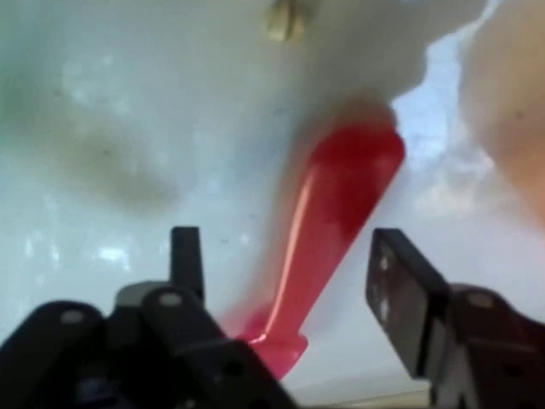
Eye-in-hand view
Query: Estimate the camera's range to the red-pink spoon at (343, 194).
Result: 156 mm
Query: Estimate the camera's range to pixel (413, 360).
Result: 146 mm
Query: Estimate the camera's range to pixel (97, 45).
Result: 118 mm
Query: Estimate the camera's range to pixel (263, 27).
Result: 120 mm
Query: Estimate the camera's range to pixel (125, 318).
Result: 124 mm
